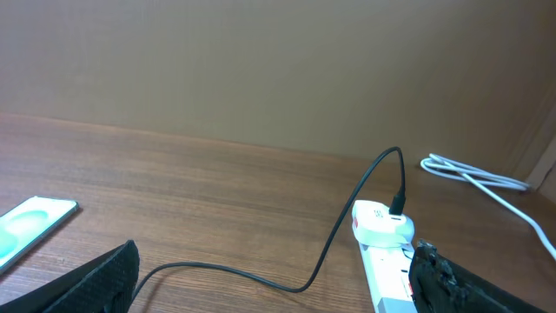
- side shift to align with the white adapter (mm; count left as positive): -127
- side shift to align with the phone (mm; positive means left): +298
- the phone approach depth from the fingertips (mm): 202
